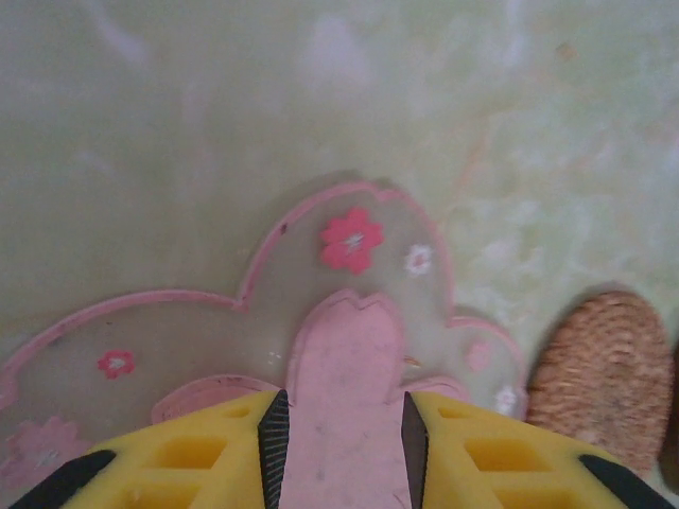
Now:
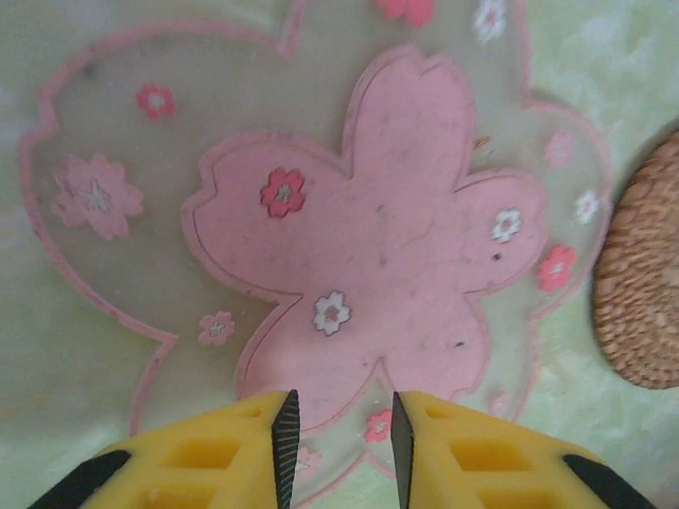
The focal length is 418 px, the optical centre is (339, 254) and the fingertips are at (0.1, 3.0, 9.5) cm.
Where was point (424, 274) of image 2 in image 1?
[359, 480]
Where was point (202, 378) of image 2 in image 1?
out of view
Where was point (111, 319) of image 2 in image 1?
out of view
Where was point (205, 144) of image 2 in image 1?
[158, 395]
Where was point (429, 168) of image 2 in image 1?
[364, 387]
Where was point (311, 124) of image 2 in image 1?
[259, 366]
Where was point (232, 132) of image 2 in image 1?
[185, 382]
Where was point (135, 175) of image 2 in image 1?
[87, 431]
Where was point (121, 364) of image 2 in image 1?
out of view
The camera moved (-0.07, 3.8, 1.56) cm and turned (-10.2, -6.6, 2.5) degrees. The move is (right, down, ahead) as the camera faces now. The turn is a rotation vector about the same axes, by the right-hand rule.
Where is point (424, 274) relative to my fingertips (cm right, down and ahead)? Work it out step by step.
Same point in image 1: (359, 480)
Lens distortion: small
Corrected for the turn = (359, 480) rotated by (10.2, 6.6, -2.5) degrees = (412, 392)
Parallax in y = 392 - 274 = 118 px
Pixels from centre = 392 - 254 = 138 px
Depth = (focal length * move down - pixels from centre * move ahead) / parallax = (418 * 3.8 - 138 * 1.56) / 118 = (1588.4 - 215.28) / 118 = 1373.12 / 118 = 11.6 cm
Right of the camera = (x - centre x) * depth / focal length = (424 - 339) * 11.6 / 418 = 2.4 cm
Down from the camera = (y - centre y) * depth / focal length = (274 - 254) * 11.6 / 418 = 0.6 cm
From the fingertips = (right, down, depth) - fingertips = (2.4, 0.6, 11.6) - (0.1, 3.0, 9.5) = (2.3, -2.4, 2.1) cm
Between the fingers? no
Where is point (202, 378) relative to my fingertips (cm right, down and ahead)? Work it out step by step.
Same point in image 1: out of view, so can't triangulate
Depth: about 9.6 cm
Right of the camera = (x - centre x) * depth / focal length = (202 - 339) * 9.6 / 418 = -3.1 cm
Down from the camera = (y - centre y) * depth / focal length = (378 - 254) * 9.6 / 418 = 2.8 cm
From the fingertips = (right, down, depth) - fingertips = (-3.1, 2.8, 9.6) - (0.1, 3.0, 9.5) = (-3.2, -0.2, 0.1) cm
Between the fingers? maybe
